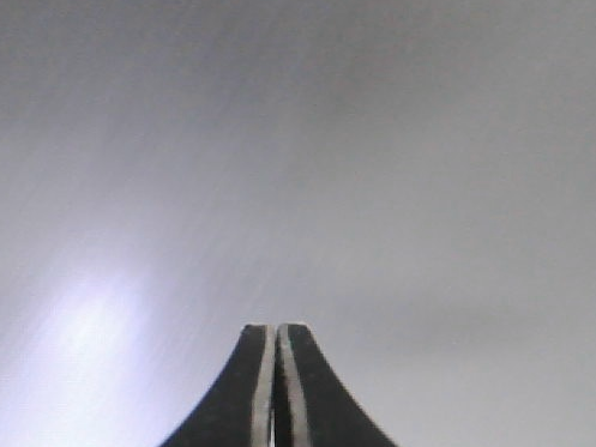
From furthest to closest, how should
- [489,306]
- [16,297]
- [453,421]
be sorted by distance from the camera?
[453,421], [489,306], [16,297]

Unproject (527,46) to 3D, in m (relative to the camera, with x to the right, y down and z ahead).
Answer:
(0.055, -0.043, 0.144)

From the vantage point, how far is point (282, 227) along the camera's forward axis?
6.59 inches

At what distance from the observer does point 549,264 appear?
0.605ft

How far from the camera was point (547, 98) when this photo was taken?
0.497 feet

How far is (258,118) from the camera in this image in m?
0.15

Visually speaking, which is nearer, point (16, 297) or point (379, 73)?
point (379, 73)

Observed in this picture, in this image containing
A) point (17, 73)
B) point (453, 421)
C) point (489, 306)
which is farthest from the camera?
point (453, 421)

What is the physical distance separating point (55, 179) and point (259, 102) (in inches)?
2.20

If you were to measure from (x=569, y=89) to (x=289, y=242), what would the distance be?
0.270 feet

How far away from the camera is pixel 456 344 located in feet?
0.67

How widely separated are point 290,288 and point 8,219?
81 millimetres

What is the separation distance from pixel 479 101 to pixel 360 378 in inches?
4.22

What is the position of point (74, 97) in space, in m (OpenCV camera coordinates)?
(-0.053, -0.030, 0.140)

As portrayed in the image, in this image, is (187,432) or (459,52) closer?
(187,432)

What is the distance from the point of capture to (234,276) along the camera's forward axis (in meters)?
0.17

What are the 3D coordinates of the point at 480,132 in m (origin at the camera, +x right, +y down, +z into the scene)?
(0.047, -0.024, 0.155)

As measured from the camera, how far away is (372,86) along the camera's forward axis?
14.8 centimetres

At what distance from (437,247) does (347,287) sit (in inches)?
1.16

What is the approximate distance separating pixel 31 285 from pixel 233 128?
74mm

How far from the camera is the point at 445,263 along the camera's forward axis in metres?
0.18

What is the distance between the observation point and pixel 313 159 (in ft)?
0.51
